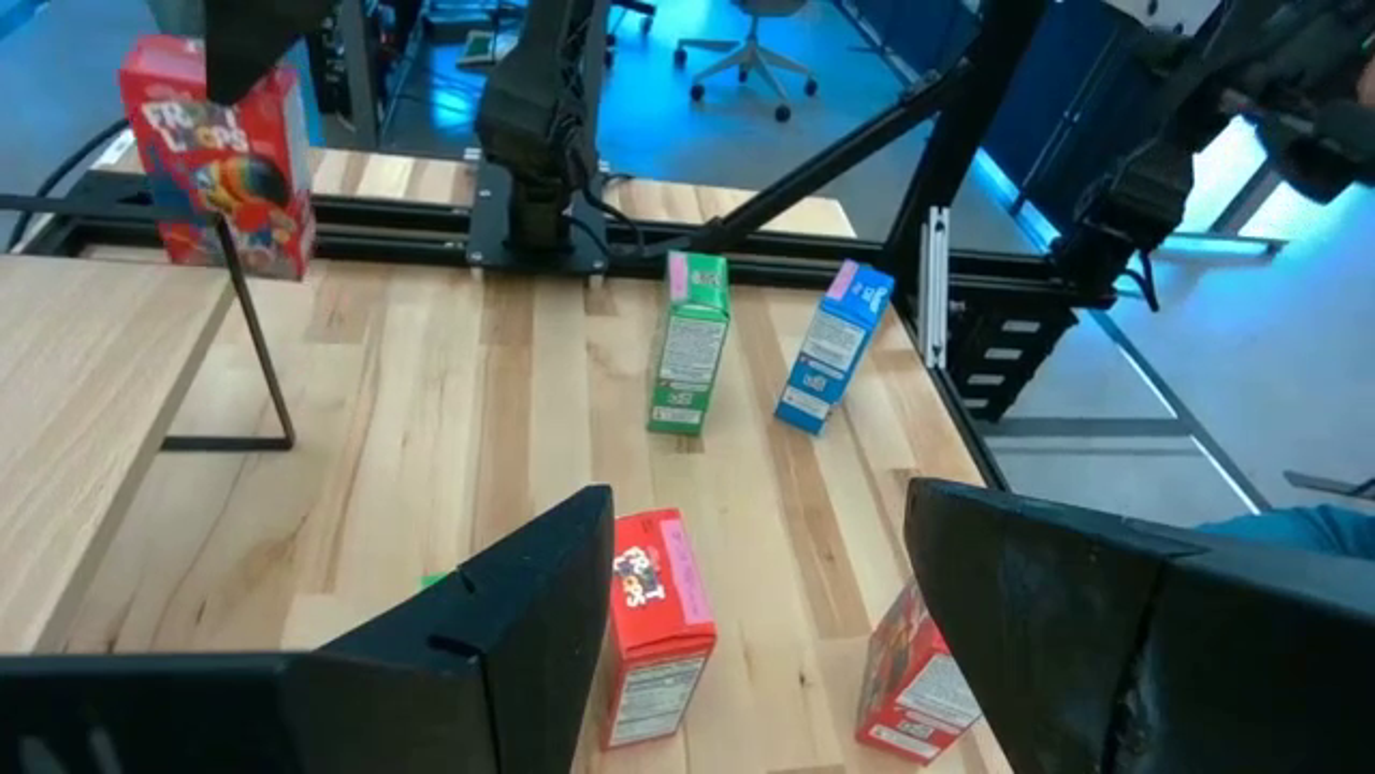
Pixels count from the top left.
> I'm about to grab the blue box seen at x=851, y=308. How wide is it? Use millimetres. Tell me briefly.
About 43 mm, judging by the image.
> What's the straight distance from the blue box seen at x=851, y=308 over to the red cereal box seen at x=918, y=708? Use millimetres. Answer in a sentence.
They're about 268 mm apart.
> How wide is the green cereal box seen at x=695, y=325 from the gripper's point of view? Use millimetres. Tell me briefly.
Around 46 mm, I'd say.
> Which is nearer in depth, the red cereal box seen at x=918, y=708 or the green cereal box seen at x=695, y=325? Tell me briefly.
The red cereal box.
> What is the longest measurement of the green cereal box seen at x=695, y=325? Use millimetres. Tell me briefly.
Best guess, 136 mm.
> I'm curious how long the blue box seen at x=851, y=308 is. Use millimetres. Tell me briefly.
Best guess, 141 mm.
